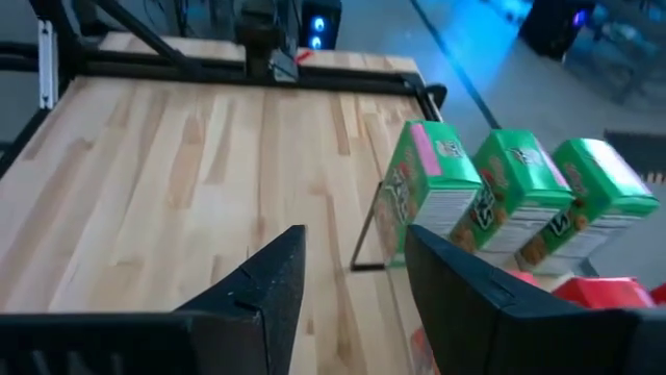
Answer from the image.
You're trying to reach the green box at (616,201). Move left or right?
right
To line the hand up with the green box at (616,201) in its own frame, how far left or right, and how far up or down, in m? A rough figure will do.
right: 0.20 metres and down: 0.04 metres
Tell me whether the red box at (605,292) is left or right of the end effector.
right
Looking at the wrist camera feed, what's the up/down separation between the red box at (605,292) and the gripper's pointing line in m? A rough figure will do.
down: 0.07 metres
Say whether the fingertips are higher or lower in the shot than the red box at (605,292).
higher
